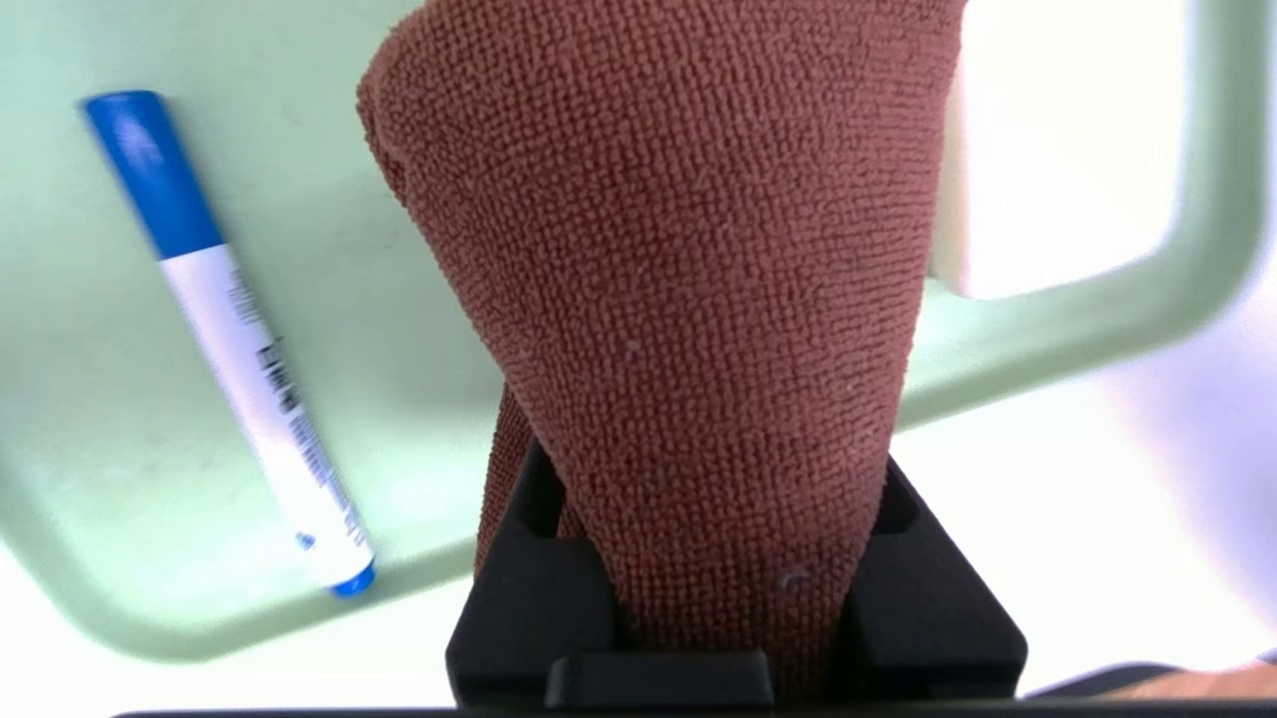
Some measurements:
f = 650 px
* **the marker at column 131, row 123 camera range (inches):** 5.9
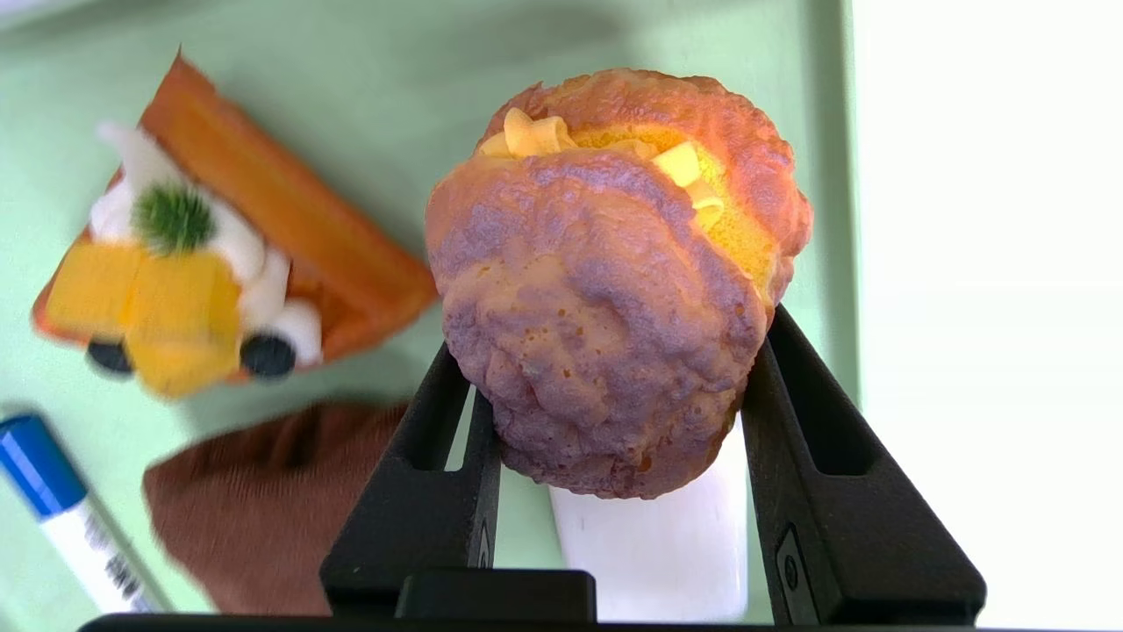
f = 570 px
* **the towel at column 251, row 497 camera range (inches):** 5.9
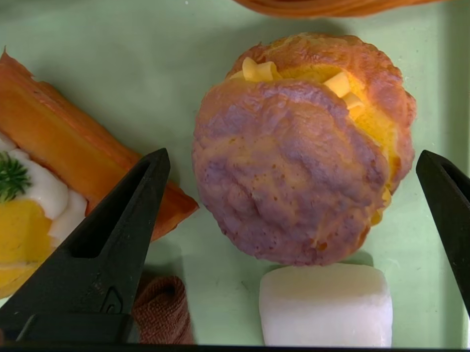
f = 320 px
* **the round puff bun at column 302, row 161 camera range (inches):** 3.2
